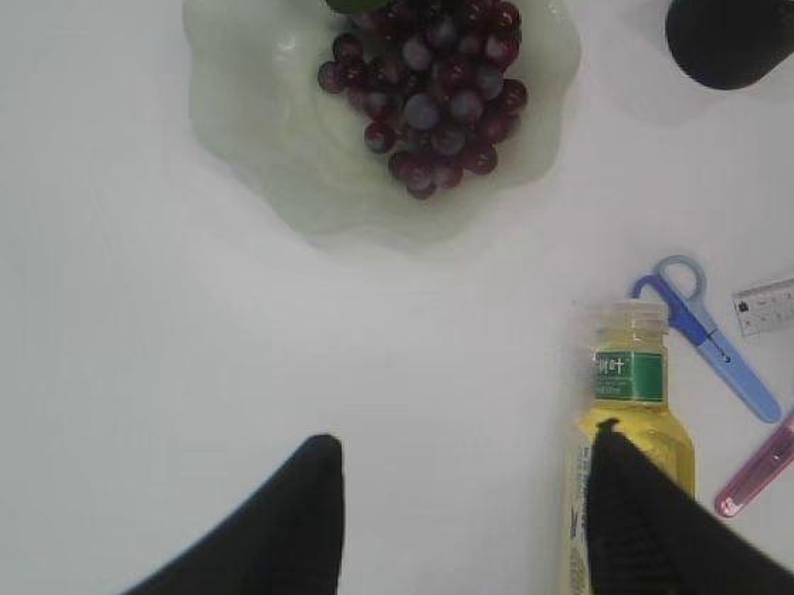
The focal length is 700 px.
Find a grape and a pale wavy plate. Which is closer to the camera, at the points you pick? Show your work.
Grape: at (420, 111), depth ≈ 37.4 cm
Pale wavy plate: at (288, 135), depth ≈ 42.6 cm
Depths: 37.4 < 42.6
Closer: grape
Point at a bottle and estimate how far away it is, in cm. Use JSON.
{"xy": [631, 354], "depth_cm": 39.5}
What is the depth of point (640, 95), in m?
0.465
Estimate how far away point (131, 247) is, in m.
0.427
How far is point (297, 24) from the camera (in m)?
0.432
